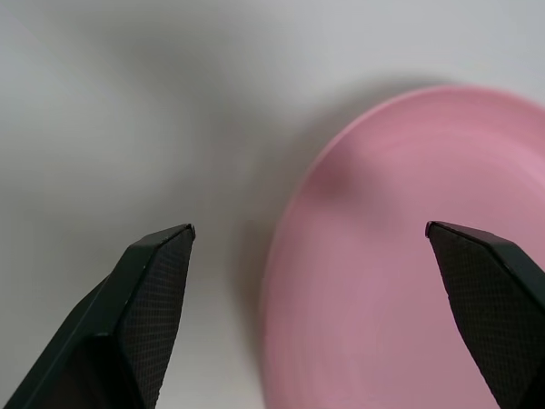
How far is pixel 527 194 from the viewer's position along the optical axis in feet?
0.596

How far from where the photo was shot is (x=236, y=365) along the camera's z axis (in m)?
0.117

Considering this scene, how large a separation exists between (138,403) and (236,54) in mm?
133

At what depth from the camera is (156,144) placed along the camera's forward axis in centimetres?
13.9

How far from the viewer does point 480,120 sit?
175mm

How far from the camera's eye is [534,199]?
0.183m

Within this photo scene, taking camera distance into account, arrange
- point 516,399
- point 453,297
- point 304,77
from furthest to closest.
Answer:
point 304,77 > point 453,297 > point 516,399

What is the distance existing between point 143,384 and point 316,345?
81 mm

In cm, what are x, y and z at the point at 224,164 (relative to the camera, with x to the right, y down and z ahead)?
(-1.9, -1.6, 14.3)

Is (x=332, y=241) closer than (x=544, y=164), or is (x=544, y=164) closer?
(x=332, y=241)

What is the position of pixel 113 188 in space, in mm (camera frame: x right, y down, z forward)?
(-58, -6, 131)

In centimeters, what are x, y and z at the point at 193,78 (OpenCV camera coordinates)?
(-3.2, -5.1, 14.6)

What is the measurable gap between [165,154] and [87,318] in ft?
0.288

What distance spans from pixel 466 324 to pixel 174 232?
7.4cm

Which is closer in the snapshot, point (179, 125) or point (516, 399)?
point (516, 399)

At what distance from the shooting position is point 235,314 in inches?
4.85

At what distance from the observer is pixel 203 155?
142 mm

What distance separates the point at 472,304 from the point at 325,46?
0.127 metres

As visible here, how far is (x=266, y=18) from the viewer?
0.159 metres

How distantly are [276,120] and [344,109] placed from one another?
0.031 m

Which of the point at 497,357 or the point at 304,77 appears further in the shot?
the point at 304,77

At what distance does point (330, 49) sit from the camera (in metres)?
0.164

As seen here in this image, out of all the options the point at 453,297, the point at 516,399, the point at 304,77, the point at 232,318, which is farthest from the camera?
the point at 304,77
